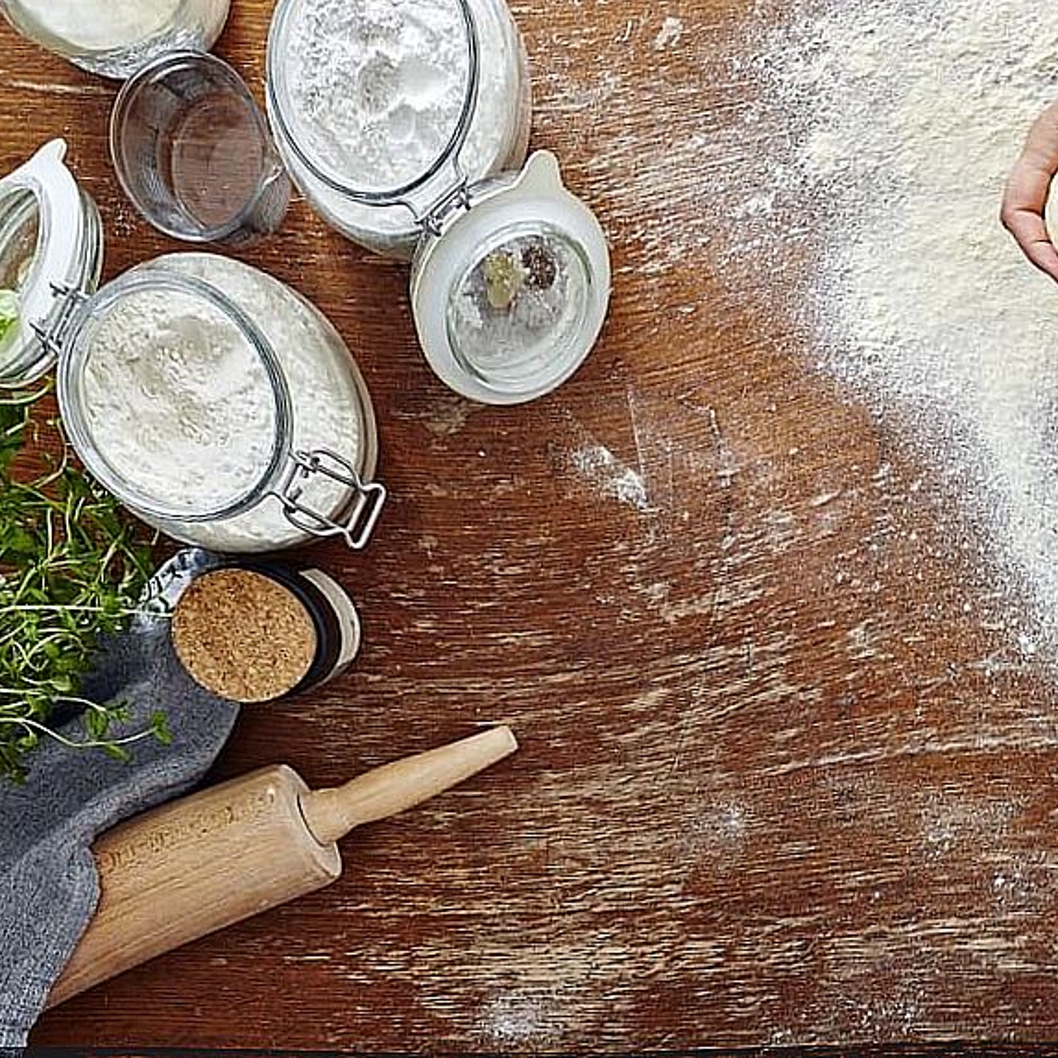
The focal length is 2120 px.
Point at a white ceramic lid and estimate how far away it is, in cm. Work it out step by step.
Pixel: (514, 288)
Edges: (473, 399), (554, 157)
Apparent span = sqrt((554 - 473)**2 + (399 - 157)**2) = 255 px
True span ~ 10.7 cm
Distance = focal length * true span / apparent span = 2120 * 10.7 / 255 = 89.0 cm
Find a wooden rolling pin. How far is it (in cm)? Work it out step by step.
Pixel: (242, 853)
Edges: (47, 997), (504, 728)
Apparent span = sqrt((504 - 47)**2 + (997 - 728)**2) = 530 px
True span ~ 22.5 cm
Distance = focal length * true span / apparent span = 2120 * 22.5 / 530 = 90.0 cm
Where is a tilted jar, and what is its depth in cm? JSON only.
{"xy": [233, 329], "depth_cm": 84.1}
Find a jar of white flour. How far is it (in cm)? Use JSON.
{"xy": [432, 146], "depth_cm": 85.7}
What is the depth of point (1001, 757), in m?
0.94
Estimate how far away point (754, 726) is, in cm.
93.4
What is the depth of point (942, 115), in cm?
93.0
